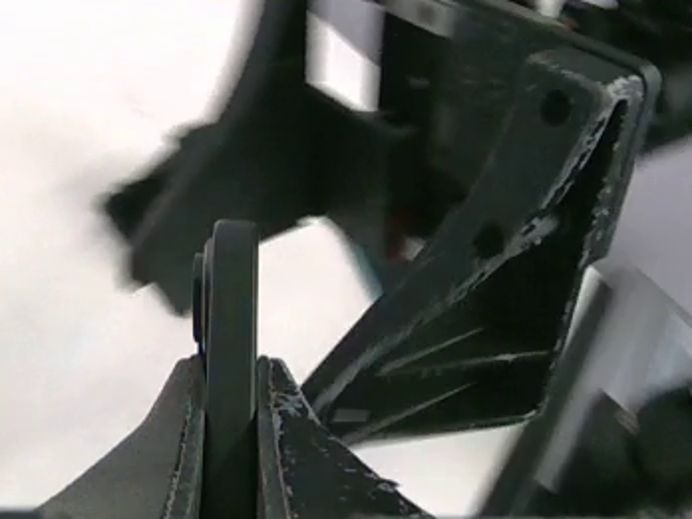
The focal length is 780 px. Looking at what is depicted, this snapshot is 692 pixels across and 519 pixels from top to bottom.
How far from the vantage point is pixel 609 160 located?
181mm

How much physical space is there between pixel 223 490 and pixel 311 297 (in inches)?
20.83

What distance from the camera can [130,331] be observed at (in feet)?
1.749

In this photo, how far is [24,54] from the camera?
24.18 inches

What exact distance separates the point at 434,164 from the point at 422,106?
1.9 centimetres

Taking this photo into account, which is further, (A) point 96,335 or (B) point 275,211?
(A) point 96,335

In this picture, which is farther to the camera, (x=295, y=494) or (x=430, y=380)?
(x=430, y=380)

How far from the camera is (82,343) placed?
1.665 ft

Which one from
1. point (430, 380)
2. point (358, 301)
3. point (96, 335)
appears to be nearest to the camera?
point (430, 380)

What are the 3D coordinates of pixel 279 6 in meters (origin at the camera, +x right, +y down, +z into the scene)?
(-0.022, -0.081, 0.251)

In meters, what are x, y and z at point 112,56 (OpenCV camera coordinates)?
(-0.203, -0.177, 0.664)

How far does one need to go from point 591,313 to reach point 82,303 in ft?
1.728

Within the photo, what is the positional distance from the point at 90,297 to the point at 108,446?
10.9 cm

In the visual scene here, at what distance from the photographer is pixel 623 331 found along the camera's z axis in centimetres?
83.5

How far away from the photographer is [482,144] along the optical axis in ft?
0.735

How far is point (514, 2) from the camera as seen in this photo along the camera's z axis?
0.714ft

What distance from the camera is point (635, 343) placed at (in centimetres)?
83.5

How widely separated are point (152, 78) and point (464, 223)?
545mm

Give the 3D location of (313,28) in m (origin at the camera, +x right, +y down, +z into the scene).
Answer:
(-0.011, -0.076, 0.259)

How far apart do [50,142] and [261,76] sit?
38.3 centimetres

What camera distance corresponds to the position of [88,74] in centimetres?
63.9

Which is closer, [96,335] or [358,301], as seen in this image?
[96,335]

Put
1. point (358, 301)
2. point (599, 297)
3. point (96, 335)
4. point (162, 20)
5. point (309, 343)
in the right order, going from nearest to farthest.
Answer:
point (96, 335), point (309, 343), point (358, 301), point (162, 20), point (599, 297)
